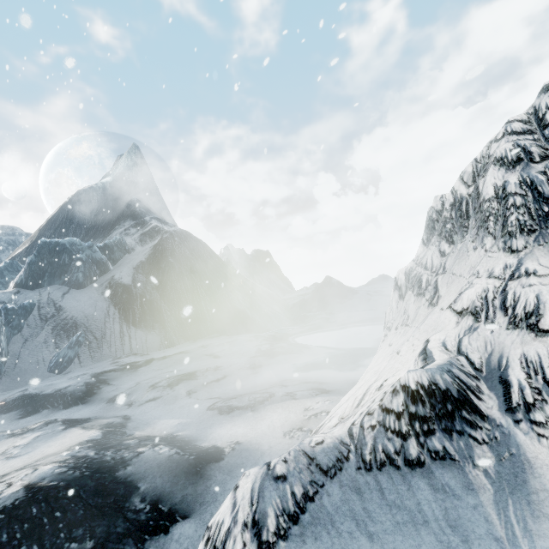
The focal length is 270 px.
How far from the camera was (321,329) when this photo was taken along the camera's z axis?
56.6ft

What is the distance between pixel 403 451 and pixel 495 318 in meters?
1.53

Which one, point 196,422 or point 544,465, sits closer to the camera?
point 544,465

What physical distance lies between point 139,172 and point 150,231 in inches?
892

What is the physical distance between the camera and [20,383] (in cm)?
1348

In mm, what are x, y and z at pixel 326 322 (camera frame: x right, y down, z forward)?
(3507, 3217, 18547)

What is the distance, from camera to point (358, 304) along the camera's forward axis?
90.9ft

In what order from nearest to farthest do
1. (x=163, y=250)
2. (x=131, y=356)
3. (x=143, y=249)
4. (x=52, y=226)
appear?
(x=131, y=356) < (x=163, y=250) < (x=143, y=249) < (x=52, y=226)

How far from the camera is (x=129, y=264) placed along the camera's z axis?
2334 centimetres

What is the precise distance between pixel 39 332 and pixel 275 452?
62.6ft

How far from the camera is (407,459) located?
187 centimetres

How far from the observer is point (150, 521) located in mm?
2803

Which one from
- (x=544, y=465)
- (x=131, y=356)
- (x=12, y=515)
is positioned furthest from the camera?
(x=131, y=356)

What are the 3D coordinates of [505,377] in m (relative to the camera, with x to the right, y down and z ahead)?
(1.78, 0.79, 2.11)

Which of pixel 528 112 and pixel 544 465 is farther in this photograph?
pixel 528 112

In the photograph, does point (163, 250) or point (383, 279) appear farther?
point (383, 279)

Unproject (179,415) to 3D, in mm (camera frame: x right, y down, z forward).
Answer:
(-2123, 3161, 6148)

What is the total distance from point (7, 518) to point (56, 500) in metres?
0.37

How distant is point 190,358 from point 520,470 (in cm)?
1307

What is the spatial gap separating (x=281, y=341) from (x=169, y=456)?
33.9ft

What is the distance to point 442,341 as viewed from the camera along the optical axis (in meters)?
2.70

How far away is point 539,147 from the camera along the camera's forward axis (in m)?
3.36

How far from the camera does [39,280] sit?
20797mm
